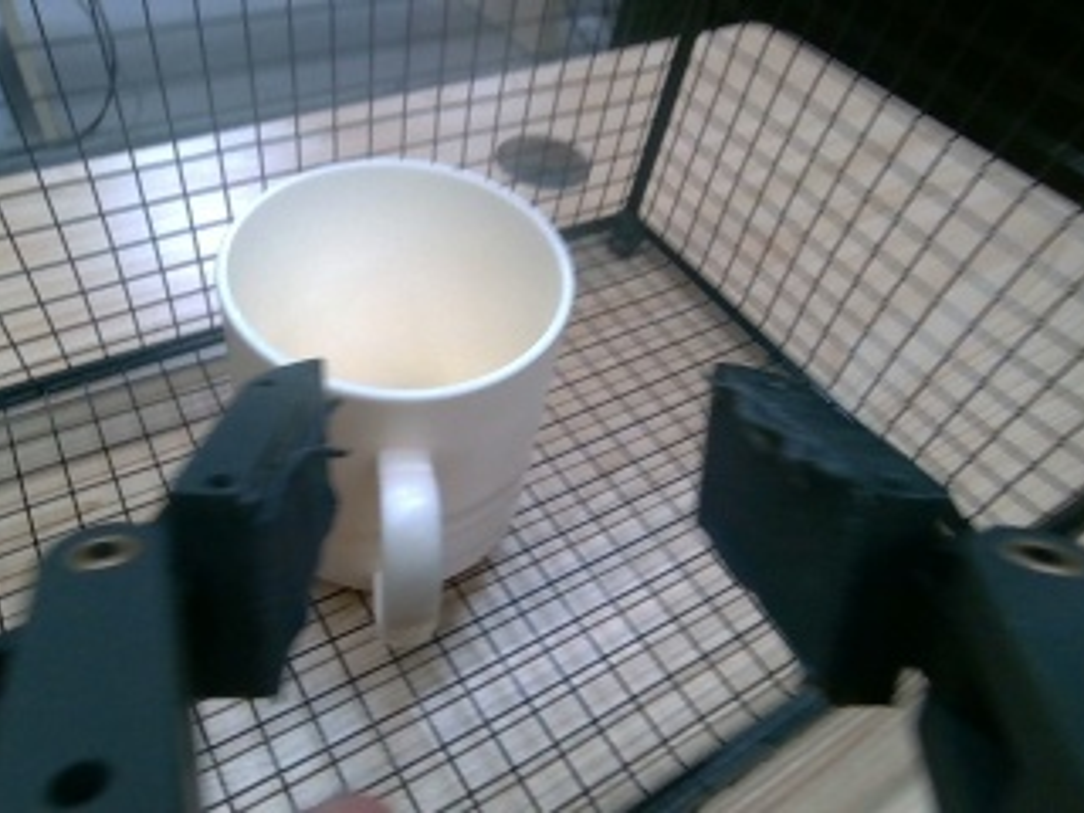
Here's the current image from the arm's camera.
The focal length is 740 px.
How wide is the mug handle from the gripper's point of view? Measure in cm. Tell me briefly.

Roughly 1.1 cm.

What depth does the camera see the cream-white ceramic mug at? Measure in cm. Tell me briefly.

Maybe 20.8 cm.

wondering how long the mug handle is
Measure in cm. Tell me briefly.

4.4 cm.

